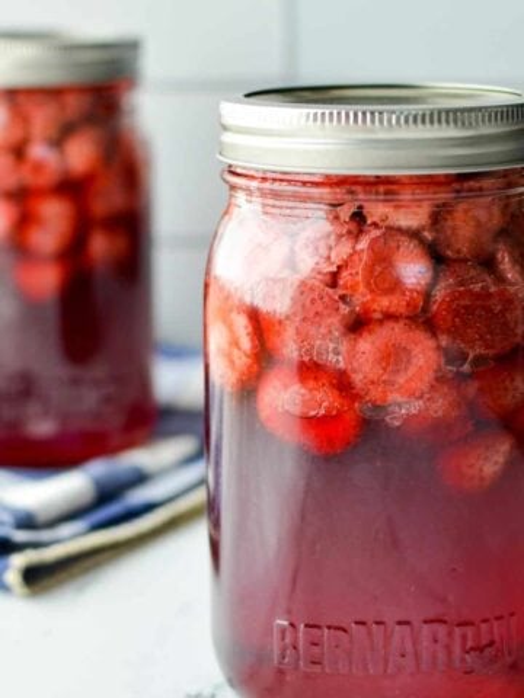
Estimate how far from the lens the floating strawberry at 232,339 is. Answer in a sentence.
Relative to the camera, the floating strawberry at 232,339 sits at a depth of 49.3 centimeters.
What's your best estimate of how long the floating strawberry at 232,339 is? Answer in a sentence.
Along its longest axis, the floating strawberry at 232,339 measures 2.6 centimeters.
What's the distance between the floating strawberry at 232,339 and the embossed text bernardin at 396,647? Answer in a sentence.
The Euclidean distance from the floating strawberry at 232,339 to the embossed text bernardin at 396,647 measures 8.2 centimeters.
